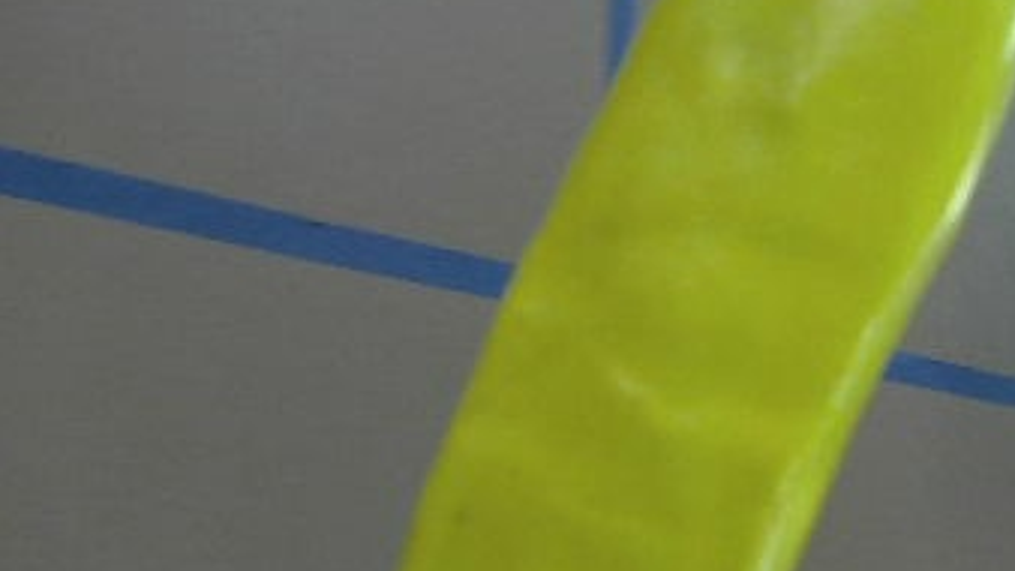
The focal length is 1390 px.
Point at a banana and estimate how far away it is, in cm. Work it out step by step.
Location: (734, 253)
Opposite edges: (524, 261), (866, 400)
Apparent span = sqrt((866 - 524)**2 + (400 - 261)**2) = 369 px
True span ~ 3.9 cm
Depth = focal length * true span / apparent span = 1390 * 3.9 / 369 = 14.7 cm
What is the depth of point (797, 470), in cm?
13.9
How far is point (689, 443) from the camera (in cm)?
14.1
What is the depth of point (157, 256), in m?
0.306
